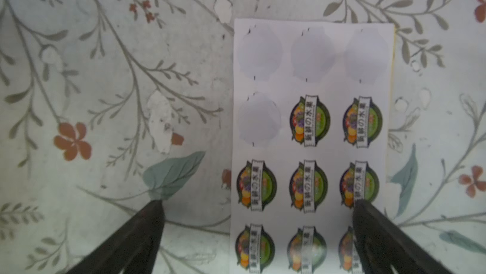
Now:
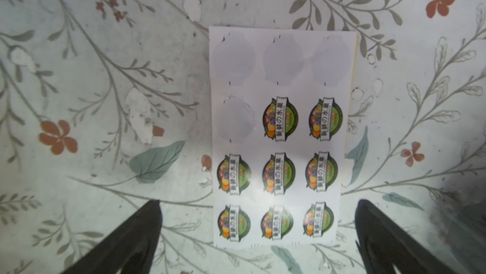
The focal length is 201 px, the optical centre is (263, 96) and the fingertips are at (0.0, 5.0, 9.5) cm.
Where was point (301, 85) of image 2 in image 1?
[333, 81]
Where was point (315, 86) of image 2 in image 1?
[349, 83]
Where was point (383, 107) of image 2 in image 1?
[433, 122]
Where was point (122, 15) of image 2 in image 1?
[153, 17]
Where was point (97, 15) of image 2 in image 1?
[129, 16]
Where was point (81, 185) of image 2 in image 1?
[88, 198]
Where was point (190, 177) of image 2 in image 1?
[207, 195]
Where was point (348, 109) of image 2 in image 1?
[389, 115]
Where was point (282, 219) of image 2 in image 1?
[312, 245]
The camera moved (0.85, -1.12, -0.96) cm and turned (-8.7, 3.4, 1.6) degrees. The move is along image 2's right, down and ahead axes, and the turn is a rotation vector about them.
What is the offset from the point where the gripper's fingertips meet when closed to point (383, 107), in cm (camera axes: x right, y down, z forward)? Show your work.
Same point in image 1: (433, 122)
Lens distortion: small
Corrected for the turn = (433, 122) rotated by (8.7, -3.4, -1.6) degrees = (413, 87)
Parallax in x = 413 − 383 = 30 px
Pixels from centre = 413 − 263 = 150 px
Depth = (focal length × move right − pixels from centre × move ahead) ÷ parallax = (201 × 0.85 − 150 × (-0.96)) ÷ 30 = (170.85 − (-144)) ÷ 30 = 314.85 ÷ 30 = 10.5 cm
Right of the camera = (x − centre x) × depth ÷ focal length = (383 − 263) × 10.5 ÷ 201 = 6.3 cm
Down from the camera = (y − centre y) × depth ÷ focal length = (107 − 96) × 10.5 ÷ 201 = 0.6 cm
Offset = (right, down, depth) − fingertips = (6.3, 0.6, 10.5) − (0.0, 5.0, 9.5) = (6.3, -4.4, 1.0) cm
Between the fingers? no
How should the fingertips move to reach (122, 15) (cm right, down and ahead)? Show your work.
Same point in image 1: (153, 17)
Lens distortion: small
Corrected for the turn = (153, 17) rotated by (8.7, -3.4, -1.6) degrees = (125, -21)
Parallax in y = -21 − 15 = -36 px
Pixels from centre = -21 − 96 = -117 px
Depth = (focal length × move down − pixels from centre × move ahead) ÷ parallax = (201 × (-1.12) − (-117) × (-0.96)) ÷ (-36) = (-225.12 − 112.32) ÷ (-36) = -337.44 ÷ (-36) = 9.4 cm
Right of the camera ≈ -6.6 cm
Down from the camera ≈ -3.5 cm
Offset = (right, down, depth) − fingertips = (-6.6, -3.5, 9.4) − (0.0, 5.0, 9.5) = (-6.6, -8.5, -0.1) cm
Between the fingers? no
